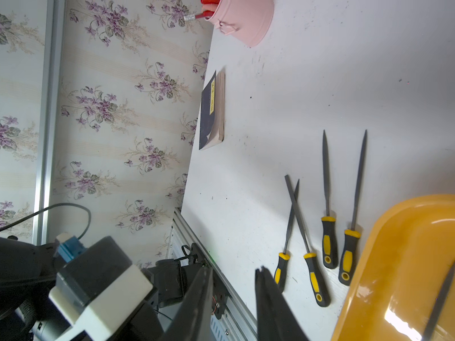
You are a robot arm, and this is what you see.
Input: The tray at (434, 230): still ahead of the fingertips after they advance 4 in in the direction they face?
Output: no
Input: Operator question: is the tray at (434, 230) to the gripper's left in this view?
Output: no
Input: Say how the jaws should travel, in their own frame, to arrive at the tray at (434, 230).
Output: right 7.5 in; down 1.6 in; forward 3.0 in
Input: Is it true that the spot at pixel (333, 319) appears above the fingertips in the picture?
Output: no
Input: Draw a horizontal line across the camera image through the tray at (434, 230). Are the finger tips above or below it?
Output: below
